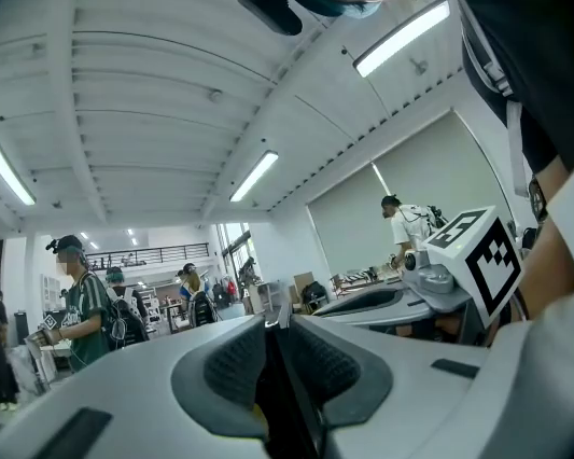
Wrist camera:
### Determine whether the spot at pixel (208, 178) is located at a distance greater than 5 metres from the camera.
No.

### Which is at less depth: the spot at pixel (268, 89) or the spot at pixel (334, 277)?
Should be the spot at pixel (268, 89).

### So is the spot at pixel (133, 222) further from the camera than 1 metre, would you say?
Yes.

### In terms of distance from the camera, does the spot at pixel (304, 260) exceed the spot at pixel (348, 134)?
Yes.

